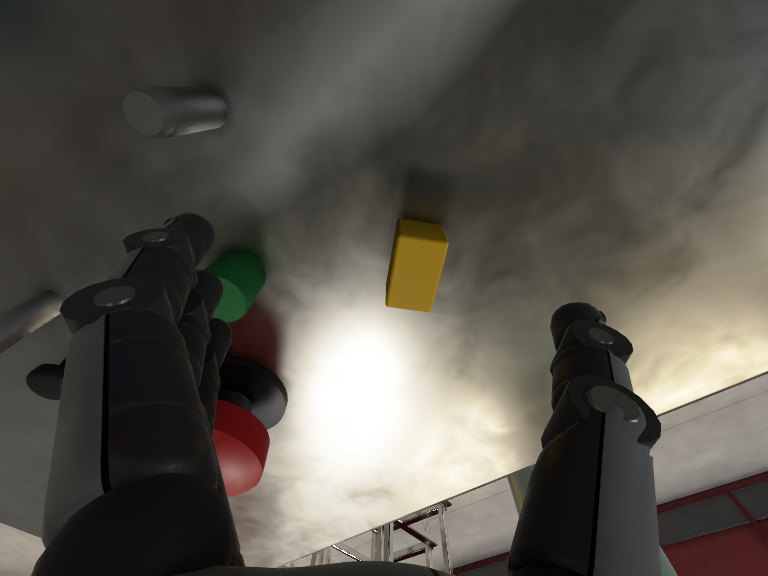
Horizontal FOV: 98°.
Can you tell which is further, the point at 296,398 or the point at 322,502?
the point at 322,502

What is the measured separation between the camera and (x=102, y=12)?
0.539ft

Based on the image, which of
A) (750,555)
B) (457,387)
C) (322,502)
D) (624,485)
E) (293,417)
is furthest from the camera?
(750,555)

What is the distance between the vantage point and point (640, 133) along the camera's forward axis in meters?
0.186

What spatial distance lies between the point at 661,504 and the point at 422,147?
98.92 inches

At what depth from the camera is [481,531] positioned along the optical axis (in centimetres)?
200.6

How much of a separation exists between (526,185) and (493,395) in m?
0.181

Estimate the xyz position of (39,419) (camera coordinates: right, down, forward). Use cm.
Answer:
(-33.4, 12.7, 32.3)

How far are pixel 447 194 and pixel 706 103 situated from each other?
142 millimetres

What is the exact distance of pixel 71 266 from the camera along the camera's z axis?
0.237 meters

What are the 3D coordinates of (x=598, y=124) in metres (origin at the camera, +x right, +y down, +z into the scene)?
(0.118, -0.090, 0.184)

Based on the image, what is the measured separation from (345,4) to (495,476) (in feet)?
1.347

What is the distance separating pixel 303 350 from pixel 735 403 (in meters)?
1.977

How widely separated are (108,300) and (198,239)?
0.152 ft

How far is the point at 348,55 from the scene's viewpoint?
0.560ft

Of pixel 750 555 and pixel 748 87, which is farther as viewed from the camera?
pixel 750 555

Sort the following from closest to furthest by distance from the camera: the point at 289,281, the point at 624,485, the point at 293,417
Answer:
the point at 624,485
the point at 289,281
the point at 293,417

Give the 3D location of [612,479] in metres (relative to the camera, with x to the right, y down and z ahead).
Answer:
(0.045, 0.038, 0.066)

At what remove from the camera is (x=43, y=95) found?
0.600ft

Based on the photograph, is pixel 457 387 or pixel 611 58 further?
pixel 457 387

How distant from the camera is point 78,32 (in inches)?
6.63

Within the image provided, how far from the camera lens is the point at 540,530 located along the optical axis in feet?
0.198

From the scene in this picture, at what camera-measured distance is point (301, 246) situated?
0.225 m
